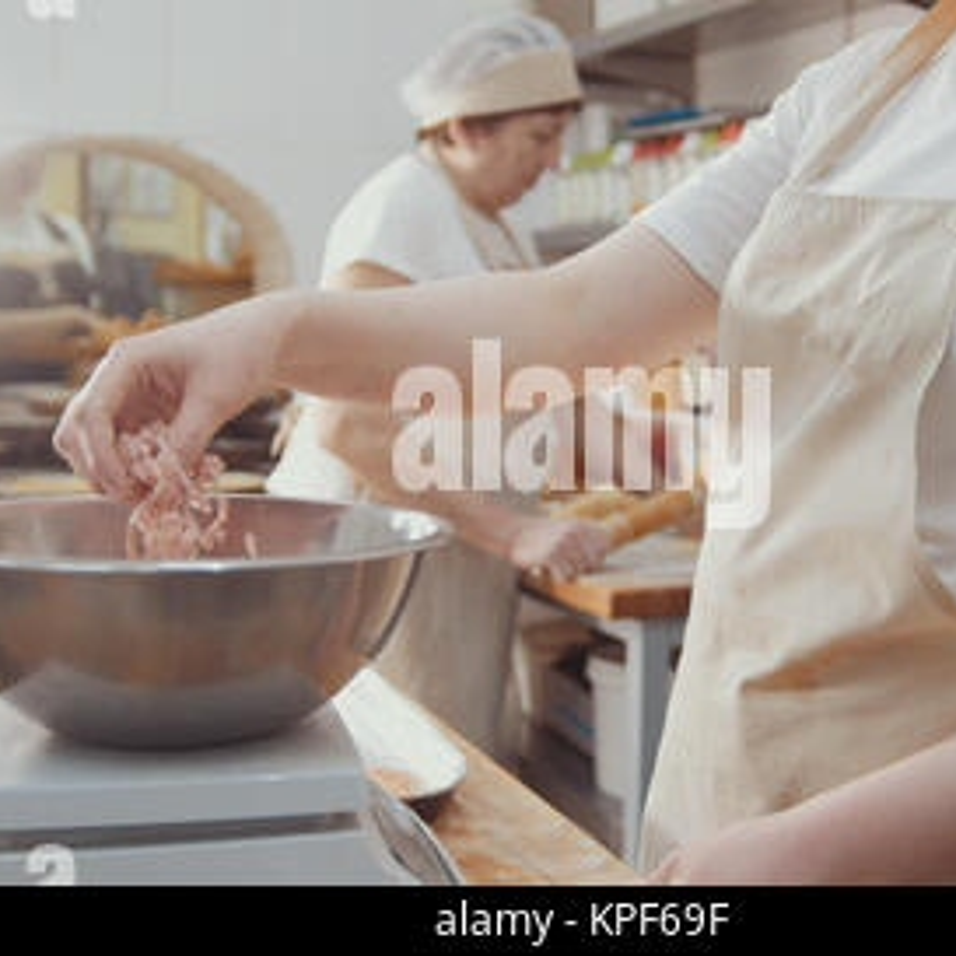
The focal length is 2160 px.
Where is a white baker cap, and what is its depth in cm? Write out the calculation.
Location: (495, 71)
Edges: (400, 92), (569, 50)
Span in the image = sqrt((569 - 400)^2 + (92 - 50)^2) = 174 px
True span: about 21.4 cm
Distance from the camera = focal length * true span / span in the image = 2160 * 21.4 / 174 = 265.7 cm
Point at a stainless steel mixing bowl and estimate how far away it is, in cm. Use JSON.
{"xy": [159, 614], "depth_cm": 111.5}
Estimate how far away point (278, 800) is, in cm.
113.1
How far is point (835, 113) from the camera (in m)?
1.471
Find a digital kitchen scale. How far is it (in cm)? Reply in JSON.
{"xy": [173, 814], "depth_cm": 111.9}
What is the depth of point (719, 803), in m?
1.451
